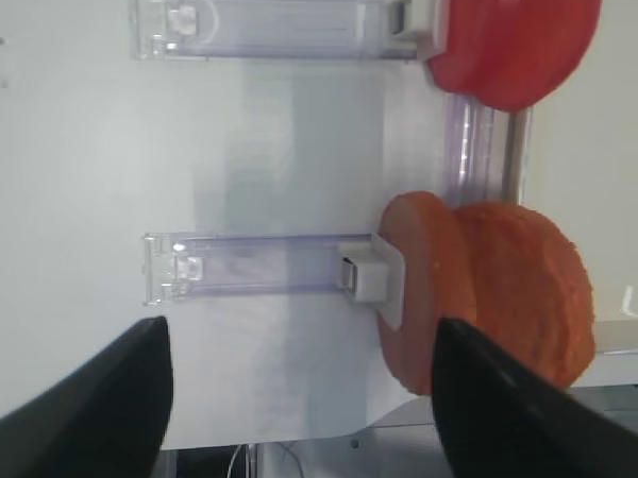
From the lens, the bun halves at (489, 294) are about 249 millimetres away.
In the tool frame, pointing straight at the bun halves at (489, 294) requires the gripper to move down.
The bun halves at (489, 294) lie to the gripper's right.
